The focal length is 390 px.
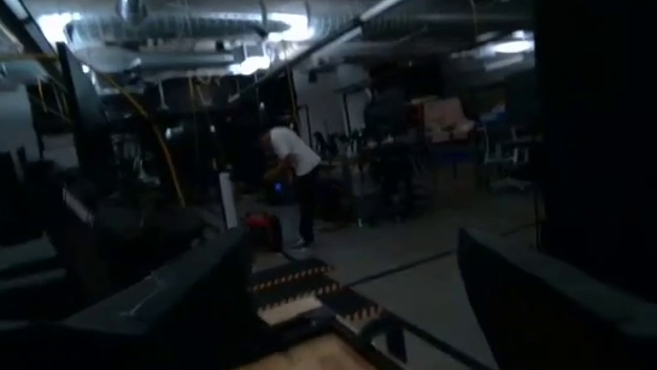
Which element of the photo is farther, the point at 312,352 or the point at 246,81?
the point at 246,81

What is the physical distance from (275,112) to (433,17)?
7.868 ft

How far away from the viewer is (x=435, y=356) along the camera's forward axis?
2.138 meters

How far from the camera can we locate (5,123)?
4751 mm

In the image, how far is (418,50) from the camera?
559.6 centimetres

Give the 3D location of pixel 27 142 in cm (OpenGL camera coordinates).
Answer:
(-383.5, 53.6, -484.6)

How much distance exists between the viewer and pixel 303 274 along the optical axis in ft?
11.395

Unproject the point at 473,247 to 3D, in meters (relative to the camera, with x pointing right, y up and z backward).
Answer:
(0.037, -0.016, -0.101)

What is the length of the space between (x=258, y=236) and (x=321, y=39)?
8.358ft

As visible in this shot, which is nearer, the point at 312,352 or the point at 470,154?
the point at 312,352

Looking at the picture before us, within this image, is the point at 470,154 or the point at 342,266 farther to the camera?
the point at 470,154

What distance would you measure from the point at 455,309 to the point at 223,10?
3.708 m

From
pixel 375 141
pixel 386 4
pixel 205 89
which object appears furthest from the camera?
pixel 205 89

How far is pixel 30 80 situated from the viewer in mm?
4713

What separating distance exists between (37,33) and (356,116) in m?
3.777

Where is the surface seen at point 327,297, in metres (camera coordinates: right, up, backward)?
(-0.010, -0.848, -2.990)

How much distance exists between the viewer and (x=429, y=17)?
4.780 metres

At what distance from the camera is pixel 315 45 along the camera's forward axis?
4.958 meters

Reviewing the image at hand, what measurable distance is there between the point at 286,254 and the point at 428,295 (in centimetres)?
181.6

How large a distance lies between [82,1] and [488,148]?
15.502 ft

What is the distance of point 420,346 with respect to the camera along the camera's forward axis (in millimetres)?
2252

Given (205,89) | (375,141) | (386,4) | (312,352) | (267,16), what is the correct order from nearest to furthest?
(312,352), (386,4), (267,16), (375,141), (205,89)

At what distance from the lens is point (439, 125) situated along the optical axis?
5214 mm
